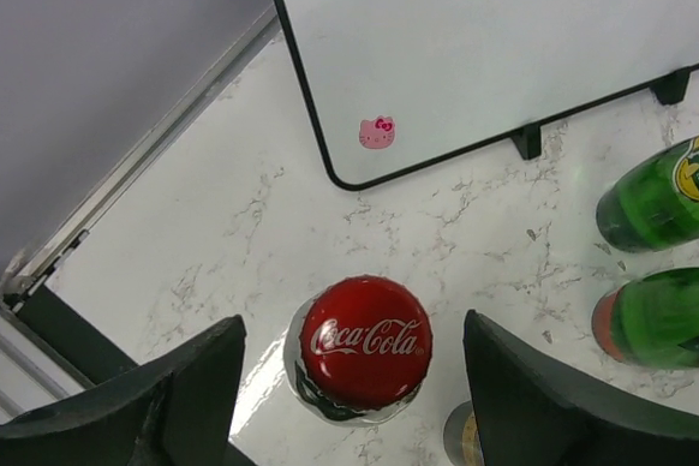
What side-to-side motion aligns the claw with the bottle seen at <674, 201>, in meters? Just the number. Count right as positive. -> 0.211
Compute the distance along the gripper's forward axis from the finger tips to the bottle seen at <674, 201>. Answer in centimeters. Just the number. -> 14.9
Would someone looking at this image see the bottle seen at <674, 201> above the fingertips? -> yes
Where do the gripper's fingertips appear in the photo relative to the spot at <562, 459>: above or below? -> above
